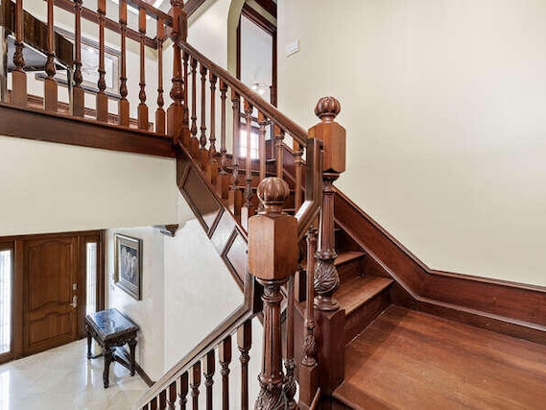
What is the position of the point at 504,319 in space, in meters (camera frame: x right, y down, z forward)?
(1.19, 0.59, 1.45)

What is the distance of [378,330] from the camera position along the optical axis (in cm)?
145

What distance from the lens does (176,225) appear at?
6.84ft

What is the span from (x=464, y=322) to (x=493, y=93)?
4.08 feet

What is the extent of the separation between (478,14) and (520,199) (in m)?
1.02

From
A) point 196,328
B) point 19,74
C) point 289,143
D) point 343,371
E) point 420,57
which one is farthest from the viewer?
point 289,143

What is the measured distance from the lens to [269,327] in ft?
2.42

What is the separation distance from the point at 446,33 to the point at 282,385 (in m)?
2.00

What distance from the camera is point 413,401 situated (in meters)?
0.95

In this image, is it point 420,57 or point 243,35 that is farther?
point 243,35

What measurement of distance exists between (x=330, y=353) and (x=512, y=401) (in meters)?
0.63

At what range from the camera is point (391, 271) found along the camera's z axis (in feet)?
5.96

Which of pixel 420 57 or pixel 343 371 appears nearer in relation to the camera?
pixel 343 371

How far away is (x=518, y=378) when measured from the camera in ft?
3.55

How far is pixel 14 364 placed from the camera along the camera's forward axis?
3.91 metres

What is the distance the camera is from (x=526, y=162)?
1.41 metres

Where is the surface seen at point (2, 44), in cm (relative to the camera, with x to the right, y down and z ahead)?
(-139, -83, 147)

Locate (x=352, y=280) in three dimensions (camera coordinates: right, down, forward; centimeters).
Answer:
(50, 47, 177)

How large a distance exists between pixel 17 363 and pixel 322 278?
5.06 meters

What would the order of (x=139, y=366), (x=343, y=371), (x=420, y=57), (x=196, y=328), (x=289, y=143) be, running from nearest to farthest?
(x=343, y=371)
(x=420, y=57)
(x=196, y=328)
(x=289, y=143)
(x=139, y=366)

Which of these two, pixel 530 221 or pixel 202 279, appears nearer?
pixel 530 221

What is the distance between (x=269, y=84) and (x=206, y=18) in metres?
1.53

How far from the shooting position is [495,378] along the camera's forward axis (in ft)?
3.55
